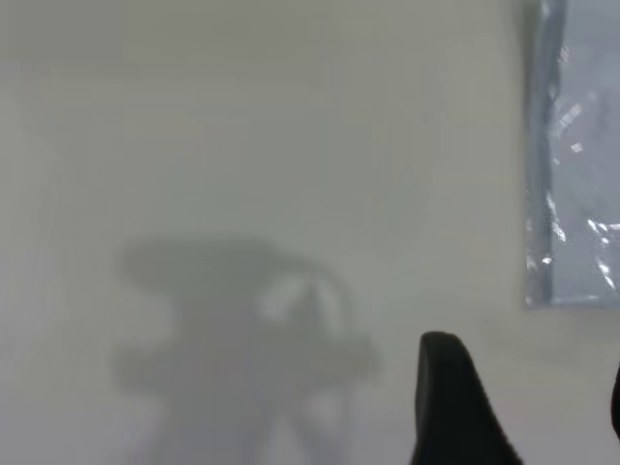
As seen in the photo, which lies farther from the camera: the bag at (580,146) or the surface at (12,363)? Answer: The bag at (580,146).
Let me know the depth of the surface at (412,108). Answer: Roughly 40.2 centimeters.
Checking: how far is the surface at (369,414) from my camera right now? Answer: The camera is 38.5 centimeters from the surface at (369,414).
